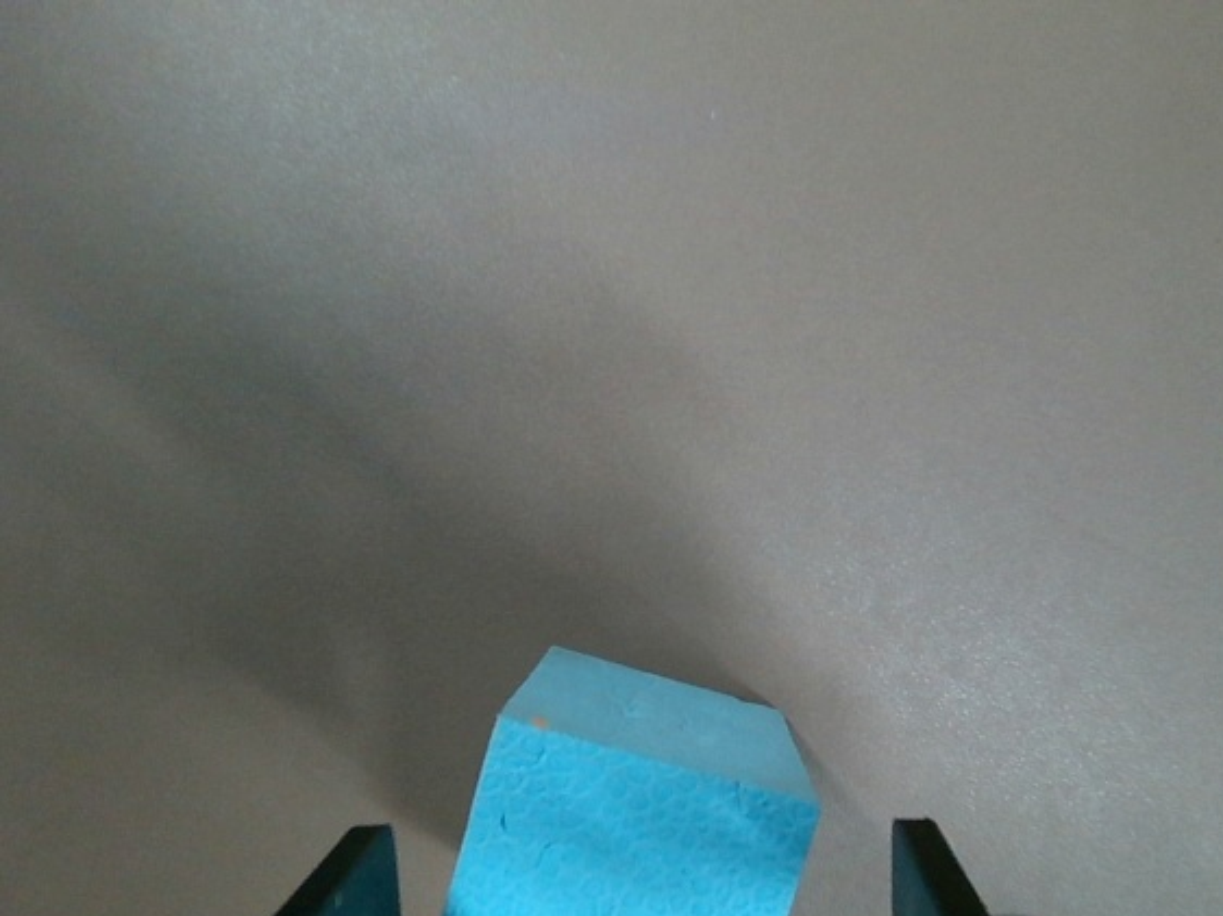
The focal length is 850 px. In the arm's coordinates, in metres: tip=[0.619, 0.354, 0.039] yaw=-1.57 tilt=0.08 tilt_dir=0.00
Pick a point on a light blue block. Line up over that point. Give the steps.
Light blue block: at (645, 814)
Where the gripper would land: (646, 832)
Error right in the image ≈ 0.001 m
Error up in the image ≈ 0.010 m
Image right, in the arm's axes = (cos(yaw), sin(yaw)) = (cos(-1.57), sin(-1.57)) = (0.001, -1.000)
Image up, in the arm's axes = (-sin(yaw), cos(yaw)) = (1.000, 0.001)
Move = error right · image right + error up · image up = 0.001 · (0.001, -1.000) + 0.010 · (1.000, 0.001) = (0.010, -0.001) m
Goal = tip + move = (0.619, 0.354) + (0.010, -0.001) = (0.629, 0.353) m
Distance to move = √(0.010² + (-0.001)²) = 0.010 m
Lined up before moving (within 0.02 m)? 0.010 < 0.02, so yes
